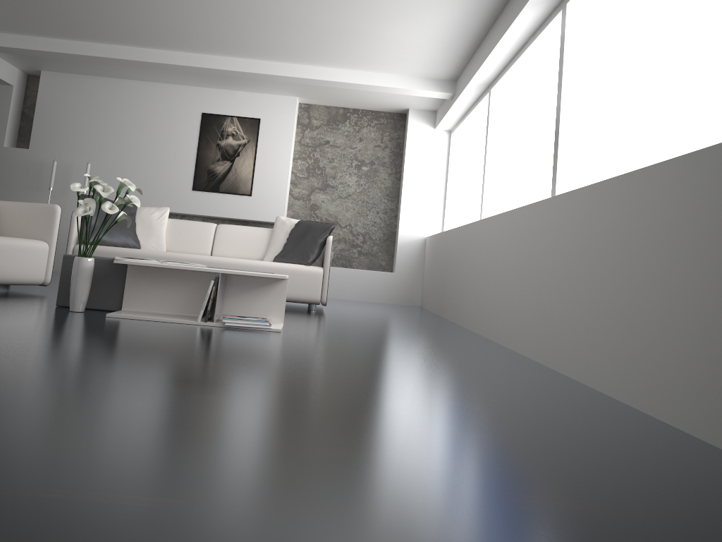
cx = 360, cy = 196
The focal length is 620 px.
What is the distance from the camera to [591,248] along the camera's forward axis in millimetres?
2712

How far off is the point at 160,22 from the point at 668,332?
520cm

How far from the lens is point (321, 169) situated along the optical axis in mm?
8164

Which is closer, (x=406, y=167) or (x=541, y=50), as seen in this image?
(x=541, y=50)

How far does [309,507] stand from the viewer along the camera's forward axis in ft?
3.36

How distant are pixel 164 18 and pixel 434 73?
272cm

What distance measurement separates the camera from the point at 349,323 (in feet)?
14.7

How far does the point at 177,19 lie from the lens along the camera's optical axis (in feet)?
18.7

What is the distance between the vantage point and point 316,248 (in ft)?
18.0

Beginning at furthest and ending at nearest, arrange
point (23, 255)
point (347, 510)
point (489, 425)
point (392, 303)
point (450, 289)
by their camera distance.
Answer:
point (392, 303)
point (450, 289)
point (23, 255)
point (489, 425)
point (347, 510)

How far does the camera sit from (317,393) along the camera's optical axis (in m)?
1.94

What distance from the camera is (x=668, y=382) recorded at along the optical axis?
2.01 m

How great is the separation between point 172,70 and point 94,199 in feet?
13.2

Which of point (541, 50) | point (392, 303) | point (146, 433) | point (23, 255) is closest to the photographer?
point (146, 433)

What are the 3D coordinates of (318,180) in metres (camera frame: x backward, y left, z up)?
(-8.15, 0.56, 0.21)

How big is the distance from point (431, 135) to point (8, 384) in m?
6.72

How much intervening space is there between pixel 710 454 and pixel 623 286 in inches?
32.1

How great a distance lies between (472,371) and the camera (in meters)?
2.71

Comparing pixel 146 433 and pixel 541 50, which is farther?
pixel 541 50

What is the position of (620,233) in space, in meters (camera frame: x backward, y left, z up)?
(-2.45, -1.02, -0.15)

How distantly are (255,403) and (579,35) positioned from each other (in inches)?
127

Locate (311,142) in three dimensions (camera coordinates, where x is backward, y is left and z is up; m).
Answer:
(-8.20, 0.65, 0.71)

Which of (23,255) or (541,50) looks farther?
(541,50)
